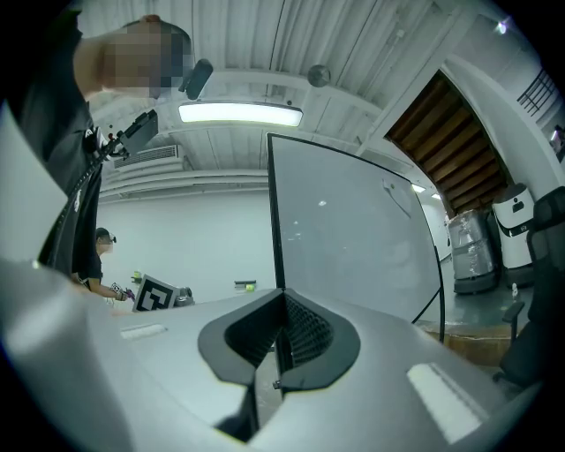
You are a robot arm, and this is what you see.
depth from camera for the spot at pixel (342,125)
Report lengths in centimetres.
around 155.1 cm
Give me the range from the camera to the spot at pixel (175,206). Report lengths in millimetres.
around 2021 mm
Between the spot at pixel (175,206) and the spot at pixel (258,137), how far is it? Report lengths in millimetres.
around 1872 mm
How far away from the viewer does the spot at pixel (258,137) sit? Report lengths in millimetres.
around 1686 mm
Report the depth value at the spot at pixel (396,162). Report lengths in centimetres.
around 206.1 cm
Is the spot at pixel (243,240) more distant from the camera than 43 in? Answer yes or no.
yes
